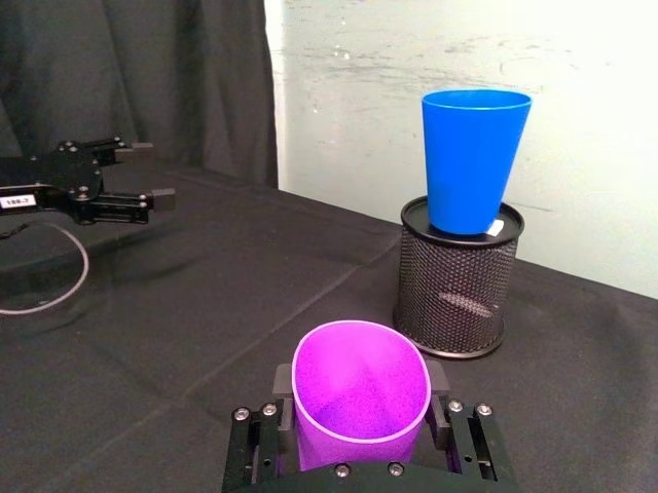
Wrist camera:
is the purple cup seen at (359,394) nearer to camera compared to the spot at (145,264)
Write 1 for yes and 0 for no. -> 1
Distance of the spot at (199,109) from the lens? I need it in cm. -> About 86.6 cm.
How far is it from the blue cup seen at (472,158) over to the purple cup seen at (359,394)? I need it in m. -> About 0.145 m.
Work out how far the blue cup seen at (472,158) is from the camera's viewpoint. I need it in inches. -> About 9.1 in.
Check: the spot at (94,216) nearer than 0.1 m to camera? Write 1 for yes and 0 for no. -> 0
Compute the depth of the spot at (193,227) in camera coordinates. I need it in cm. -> About 51.7 cm.
